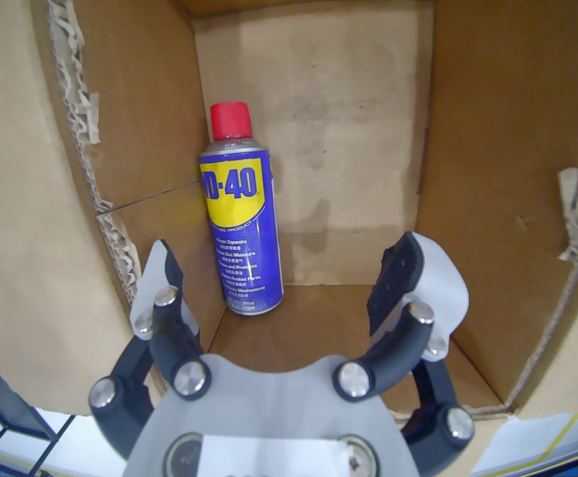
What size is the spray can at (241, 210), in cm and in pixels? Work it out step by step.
True span ≈ 19.1 cm
Opposite edges: (226, 103), (256, 314)
Span in pixels = √((256 − 226)² + (314 − 103)²) = 213 px
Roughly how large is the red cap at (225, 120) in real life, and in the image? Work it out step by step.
True span ≈ 3.2 cm
Opposite edges: (211, 122), (250, 118)
Span in pixels = √((250 − 211)² + (122 − 118)²) = 39 px
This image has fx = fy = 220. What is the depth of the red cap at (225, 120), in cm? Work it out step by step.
Distance = focal length × true span ÷ span in pixels = 220 × 3.2 ÷ 39 = 18.1 cm
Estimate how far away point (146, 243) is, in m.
0.121
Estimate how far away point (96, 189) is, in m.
0.093
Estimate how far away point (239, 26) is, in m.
0.185
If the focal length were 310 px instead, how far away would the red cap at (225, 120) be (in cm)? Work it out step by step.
Distance = focal length × true span ÷ span in pixels = 310 × 3.2 ÷ 39 = 25.4 cm
